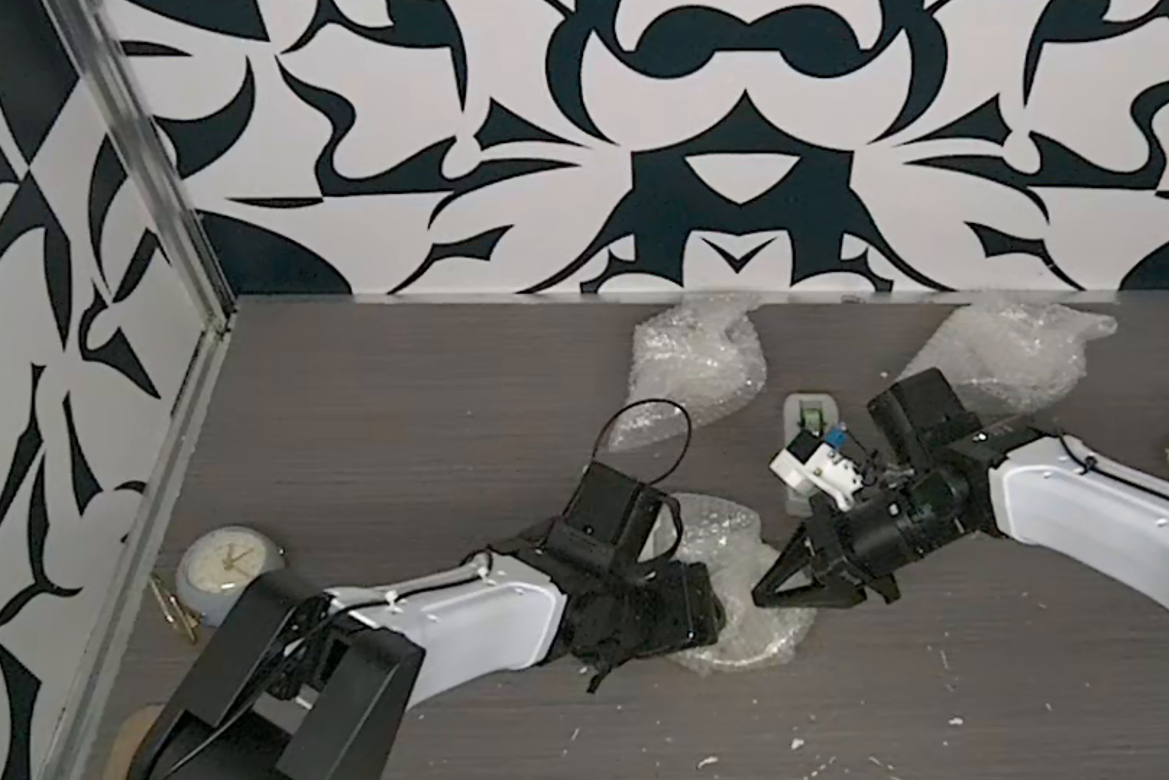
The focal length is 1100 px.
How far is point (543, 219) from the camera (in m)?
1.185
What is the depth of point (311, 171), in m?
1.142
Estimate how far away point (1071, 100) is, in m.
1.094
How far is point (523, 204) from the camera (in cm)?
117.4
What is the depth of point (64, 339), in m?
0.993
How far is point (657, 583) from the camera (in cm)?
86.7
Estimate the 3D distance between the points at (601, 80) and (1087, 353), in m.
0.555
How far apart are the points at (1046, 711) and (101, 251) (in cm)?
96.8
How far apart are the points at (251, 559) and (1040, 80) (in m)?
0.867
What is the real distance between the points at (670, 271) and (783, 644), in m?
0.503
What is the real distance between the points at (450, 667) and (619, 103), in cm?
67.2
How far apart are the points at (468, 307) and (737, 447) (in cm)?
37.1
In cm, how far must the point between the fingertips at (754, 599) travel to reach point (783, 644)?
4.9
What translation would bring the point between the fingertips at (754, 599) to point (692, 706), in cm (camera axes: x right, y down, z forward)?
-5.0, 9.8, 4.6
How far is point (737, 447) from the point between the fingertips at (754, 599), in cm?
23.8
